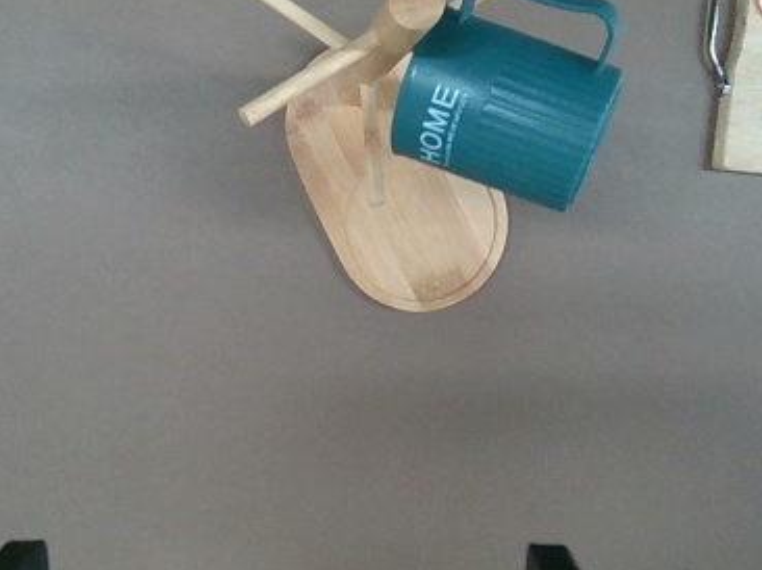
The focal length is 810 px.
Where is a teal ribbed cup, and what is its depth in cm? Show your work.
Position in the image: (500, 107)
Edge pixels: (417, 47), (611, 116)
Apparent size = sqrt((611 - 417)^2 + (116 - 47)^2) = 206 px
True size ≈ 9.6 cm
Depth = focal length * true size / apparent size = 810 * 9.6 / 206 = 37.7 cm
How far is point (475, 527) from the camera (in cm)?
67.5
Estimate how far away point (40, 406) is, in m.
0.632
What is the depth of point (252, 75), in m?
0.618
